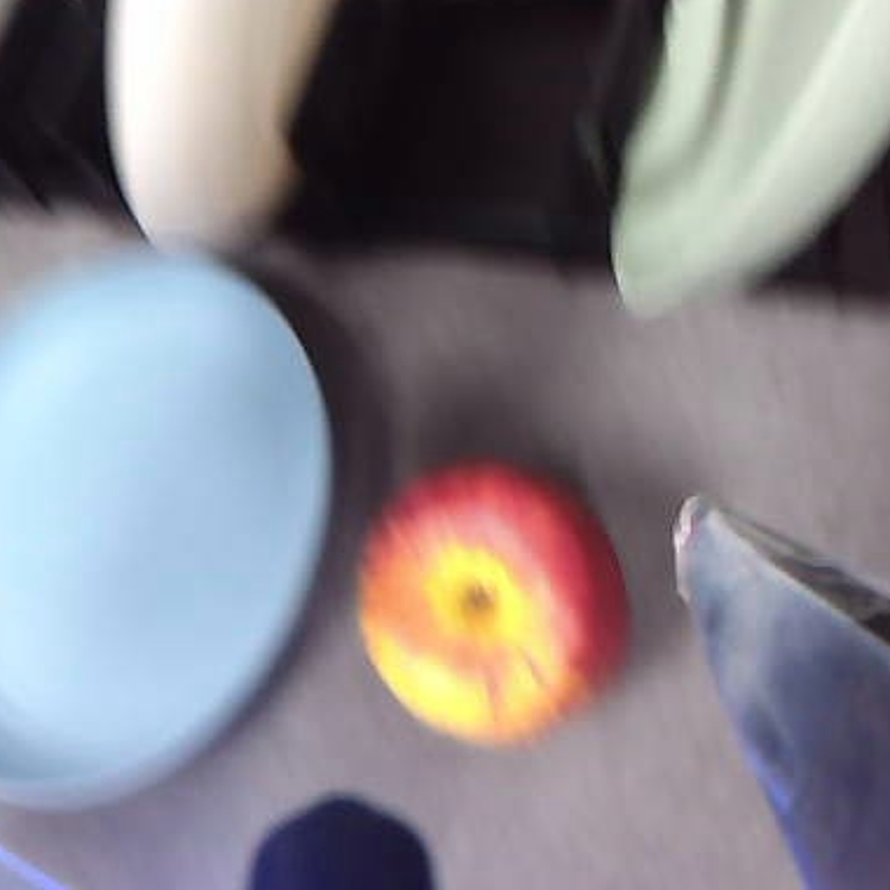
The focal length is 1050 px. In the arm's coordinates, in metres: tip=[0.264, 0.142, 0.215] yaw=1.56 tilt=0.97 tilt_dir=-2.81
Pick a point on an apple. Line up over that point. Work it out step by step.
Apple: at (493, 596)
Where the gripper would land: (639, 753)
Error right in the picture ≈ -0.021 m
Error up in the picture ≈ 0.031 m
Picture right, in the arm's axes = (cos(yaw), sin(yaw)) = (cos(1.56), sin(1.56)) = (0.011, 1.000)
Picture up, in the arm's axes = (-sin(yaw), cos(yaw)) = (-1.000, 0.011)
Move = error right × picture right + error up × picture up = -0.021 × (0.011, 1.000) + 0.031 × (-1.000, 0.011) = (-0.031, -0.021) m
Target = tip + move = (0.264, 0.142) + (-0.031, -0.021) = (0.233, 0.121) m
Distance to move = √((-0.031)² + (-0.021)²) = 0.037 m
Already lined up (within 0.02 m)? 0.037 ≥ 0.02, so no
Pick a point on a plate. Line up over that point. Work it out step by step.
Plate: at (122, 516)
Where the gripper would land: (639, 753)
Error right in the picture ≈ -0.182 m
Error up in the picture ≈ 0.094 m
Picture right, in the arm's axes = (cos(yaw), sin(yaw)) = (cos(1.56), sin(1.56)) = (0.011, 1.000)
Picture up, in the arm's axes = (-sin(yaw), cos(yaw)) = (-1.000, 0.011)
Move = error right × picture right + error up × picture up = -0.182 × (0.011, 1.000) + 0.094 × (-1.000, 0.011) = (-0.096, -0.181) m
Target = tip + move = (0.264, 0.142) + (-0.096, -0.181) = (0.168, -0.039) m
Distance to move = √((-0.096)² + (-0.181)²) = 0.205 m
Already lined up (within 0.02 m)? 0.205 ≥ 0.02, so no
